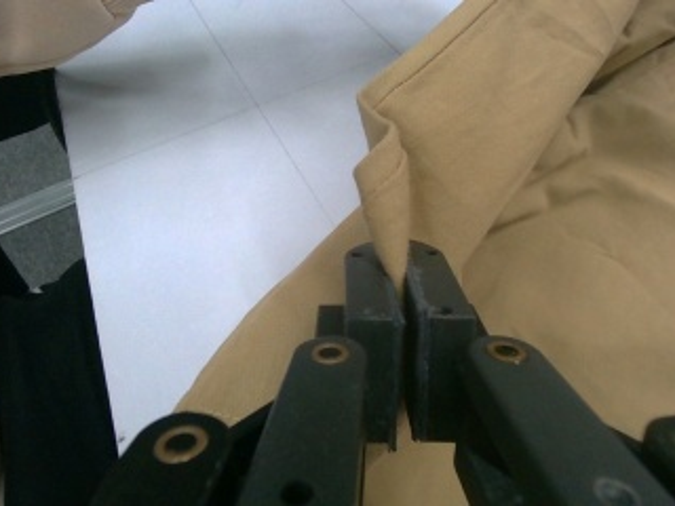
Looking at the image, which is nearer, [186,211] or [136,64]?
[186,211]

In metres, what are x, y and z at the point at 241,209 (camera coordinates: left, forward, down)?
(0.046, 0.222, -0.021)

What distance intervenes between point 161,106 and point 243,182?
0.294 feet

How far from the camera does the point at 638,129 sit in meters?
0.208

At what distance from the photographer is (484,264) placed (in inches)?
7.19

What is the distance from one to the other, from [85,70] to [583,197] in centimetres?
31.1

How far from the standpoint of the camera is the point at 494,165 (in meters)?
0.153

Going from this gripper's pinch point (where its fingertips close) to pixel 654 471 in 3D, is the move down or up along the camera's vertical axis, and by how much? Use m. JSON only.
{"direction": "down", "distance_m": 0.020}

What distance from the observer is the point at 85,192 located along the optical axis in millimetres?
241

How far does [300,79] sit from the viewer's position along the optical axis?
10.90 inches

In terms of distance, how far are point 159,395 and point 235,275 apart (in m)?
0.057

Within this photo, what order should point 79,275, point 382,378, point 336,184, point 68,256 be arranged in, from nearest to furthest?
point 382,378
point 336,184
point 79,275
point 68,256

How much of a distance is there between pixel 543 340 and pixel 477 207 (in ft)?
0.178

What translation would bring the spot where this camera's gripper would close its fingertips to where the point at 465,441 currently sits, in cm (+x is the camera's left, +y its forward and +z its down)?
(-1.0, -3.8, 2.5)

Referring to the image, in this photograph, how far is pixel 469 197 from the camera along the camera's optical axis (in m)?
0.150

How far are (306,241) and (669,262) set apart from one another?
146 millimetres

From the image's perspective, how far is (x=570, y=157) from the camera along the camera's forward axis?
0.205 meters

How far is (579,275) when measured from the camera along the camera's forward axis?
0.174 m

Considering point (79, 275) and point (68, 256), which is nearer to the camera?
point (79, 275)

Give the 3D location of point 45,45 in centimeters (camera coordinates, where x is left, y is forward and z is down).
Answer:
(16.5, 26.1, -11.8)

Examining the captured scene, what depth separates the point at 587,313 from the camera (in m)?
0.165

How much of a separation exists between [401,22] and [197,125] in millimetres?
150

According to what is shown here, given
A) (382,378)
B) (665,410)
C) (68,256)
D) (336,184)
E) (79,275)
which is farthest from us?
(68,256)

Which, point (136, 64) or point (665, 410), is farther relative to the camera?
point (136, 64)

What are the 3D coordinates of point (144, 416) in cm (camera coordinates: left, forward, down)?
(7.1, 17.0, 6.0)

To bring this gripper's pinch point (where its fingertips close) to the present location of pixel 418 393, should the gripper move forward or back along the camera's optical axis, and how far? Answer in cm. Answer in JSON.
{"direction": "back", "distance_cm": 3.4}

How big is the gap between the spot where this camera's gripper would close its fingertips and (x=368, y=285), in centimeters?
2.3
